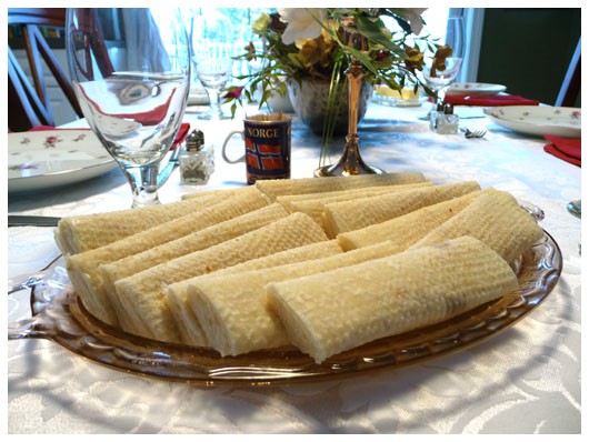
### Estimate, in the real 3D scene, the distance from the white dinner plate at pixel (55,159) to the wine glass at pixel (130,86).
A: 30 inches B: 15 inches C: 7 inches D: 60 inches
C

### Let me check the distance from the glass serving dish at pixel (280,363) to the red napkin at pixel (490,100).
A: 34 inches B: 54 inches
A

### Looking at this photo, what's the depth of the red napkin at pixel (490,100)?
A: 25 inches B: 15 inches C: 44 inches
C

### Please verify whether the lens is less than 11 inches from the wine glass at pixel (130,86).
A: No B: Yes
A

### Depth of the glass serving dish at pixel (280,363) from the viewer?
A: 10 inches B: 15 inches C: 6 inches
B

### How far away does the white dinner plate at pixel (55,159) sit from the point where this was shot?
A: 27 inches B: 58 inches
A

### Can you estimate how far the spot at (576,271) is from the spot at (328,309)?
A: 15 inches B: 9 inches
B

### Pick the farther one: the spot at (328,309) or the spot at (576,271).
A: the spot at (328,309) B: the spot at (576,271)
B

